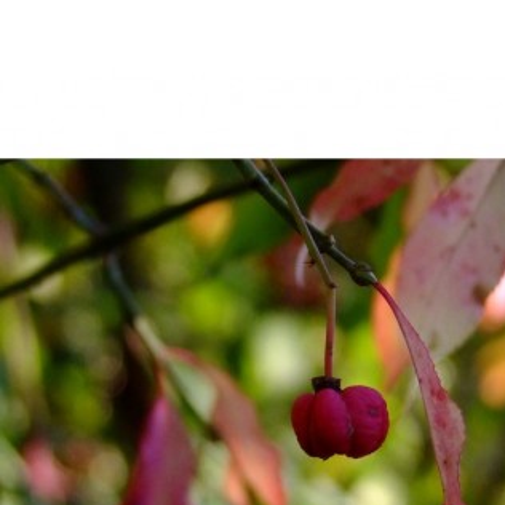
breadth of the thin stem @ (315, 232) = 0.002 meters.
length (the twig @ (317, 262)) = 0.029 meters.
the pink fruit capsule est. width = 0.013 meters.
